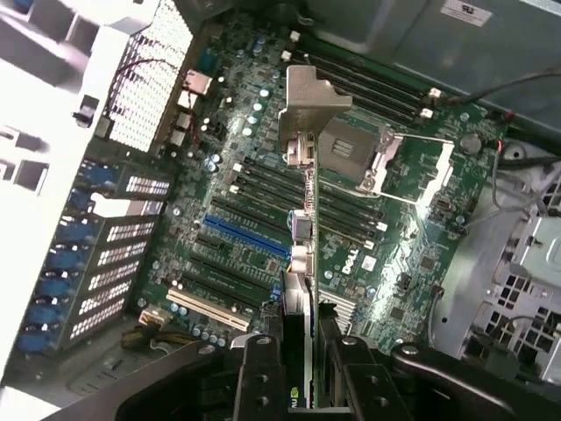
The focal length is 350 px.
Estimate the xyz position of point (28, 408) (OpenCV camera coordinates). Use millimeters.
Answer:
(-154, 119, 210)

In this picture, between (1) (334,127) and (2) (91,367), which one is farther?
(1) (334,127)

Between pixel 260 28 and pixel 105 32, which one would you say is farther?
pixel 260 28

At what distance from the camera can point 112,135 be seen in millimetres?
246

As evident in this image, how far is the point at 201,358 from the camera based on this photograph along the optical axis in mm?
97

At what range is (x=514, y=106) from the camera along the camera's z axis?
0.319 meters

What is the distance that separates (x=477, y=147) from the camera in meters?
0.330

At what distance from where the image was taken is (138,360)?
0.936ft

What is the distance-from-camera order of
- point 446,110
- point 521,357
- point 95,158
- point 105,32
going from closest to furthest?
point 105,32, point 95,158, point 521,357, point 446,110

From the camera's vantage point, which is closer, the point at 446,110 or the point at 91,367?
the point at 91,367

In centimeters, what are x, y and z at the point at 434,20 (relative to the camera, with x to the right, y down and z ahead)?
(11.3, -14.2, 25.0)

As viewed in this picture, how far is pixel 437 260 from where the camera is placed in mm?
340

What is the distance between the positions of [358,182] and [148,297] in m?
0.242

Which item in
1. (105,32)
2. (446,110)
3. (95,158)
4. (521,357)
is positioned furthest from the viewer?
(446,110)

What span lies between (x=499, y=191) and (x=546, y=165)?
2.17 inches

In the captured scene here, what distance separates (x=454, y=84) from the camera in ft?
1.062

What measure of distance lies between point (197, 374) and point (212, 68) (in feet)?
1.030

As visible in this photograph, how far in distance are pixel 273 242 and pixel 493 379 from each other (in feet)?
0.871

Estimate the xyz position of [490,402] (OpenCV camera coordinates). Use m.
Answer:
(0.049, 0.043, 0.079)

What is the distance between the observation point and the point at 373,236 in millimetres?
332

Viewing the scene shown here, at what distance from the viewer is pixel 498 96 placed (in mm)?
315

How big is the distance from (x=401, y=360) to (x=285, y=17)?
1.063 feet

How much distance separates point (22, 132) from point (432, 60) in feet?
1.319
